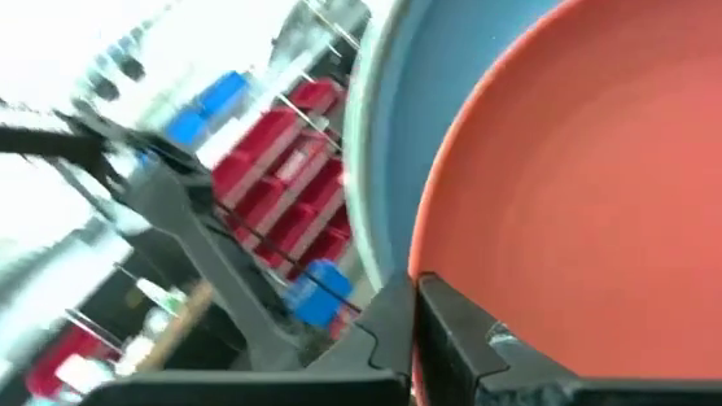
Prompt: what depth is the spot at (370, 314) at
[cm]
Response: 7.6 centimeters

Prompt: Work out how far the spot at (258, 121) is from the orange plate at (605, 199). [cm]
Response: 329.5 centimeters

Prompt: Is the camera more than 500 centimeters away from the spot at (245, 169)?
Response: Nope

